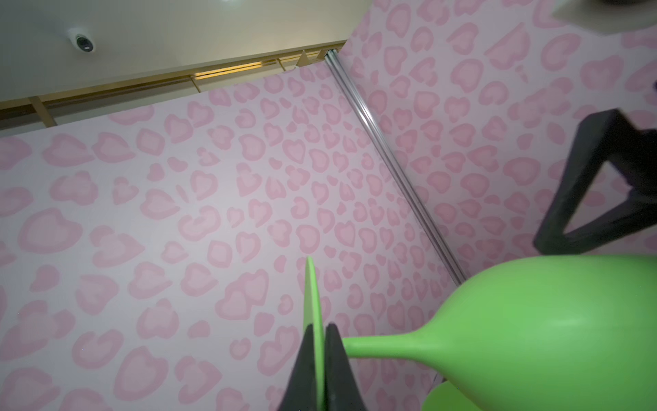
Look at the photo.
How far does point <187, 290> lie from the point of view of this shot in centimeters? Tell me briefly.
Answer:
44.5 centimeters from the camera.
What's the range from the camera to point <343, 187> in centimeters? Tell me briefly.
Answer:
69.6 centimeters, roughly.
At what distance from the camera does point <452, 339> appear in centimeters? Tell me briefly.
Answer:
Close to 9.7 centimeters.
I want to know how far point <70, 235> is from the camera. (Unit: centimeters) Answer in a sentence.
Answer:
Its depth is about 38.7 centimeters.
